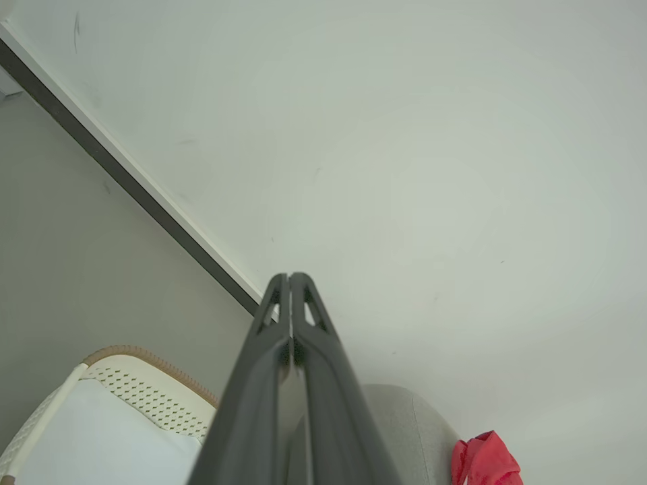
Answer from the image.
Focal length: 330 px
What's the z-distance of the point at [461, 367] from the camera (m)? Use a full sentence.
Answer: The point at [461, 367] sits 0.959 metres from the camera.
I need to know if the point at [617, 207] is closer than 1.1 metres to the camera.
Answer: Yes
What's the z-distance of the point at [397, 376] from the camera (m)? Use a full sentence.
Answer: The z-distance from the camera to the point at [397, 376] is 0.986 metres.
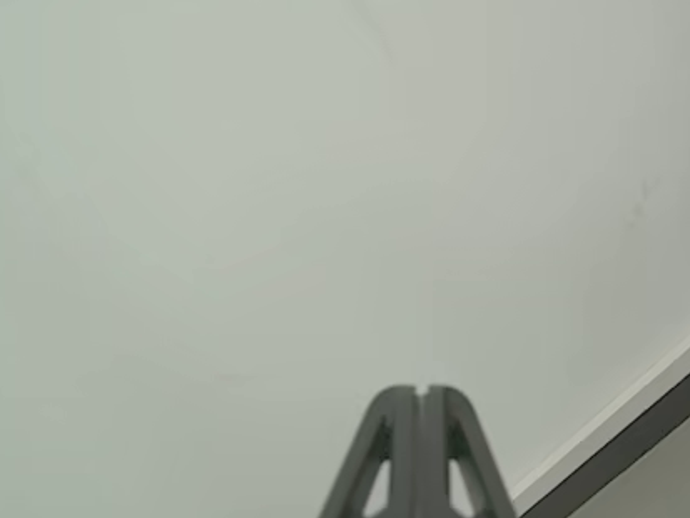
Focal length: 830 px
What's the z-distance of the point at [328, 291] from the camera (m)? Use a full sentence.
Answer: The point at [328, 291] sits 0.722 metres from the camera.
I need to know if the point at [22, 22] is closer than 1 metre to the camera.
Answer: Yes
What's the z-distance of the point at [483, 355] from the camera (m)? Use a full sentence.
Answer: The z-distance from the camera to the point at [483, 355] is 0.742 metres.
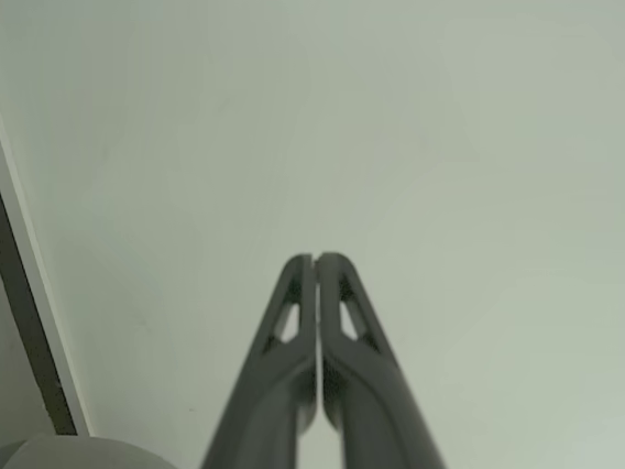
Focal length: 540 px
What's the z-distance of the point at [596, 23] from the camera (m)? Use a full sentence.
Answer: The point at [596, 23] sits 0.608 metres from the camera.
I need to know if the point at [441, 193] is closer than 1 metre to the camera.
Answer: Yes
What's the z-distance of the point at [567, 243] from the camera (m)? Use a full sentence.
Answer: The z-distance from the camera to the point at [567, 243] is 0.746 metres.
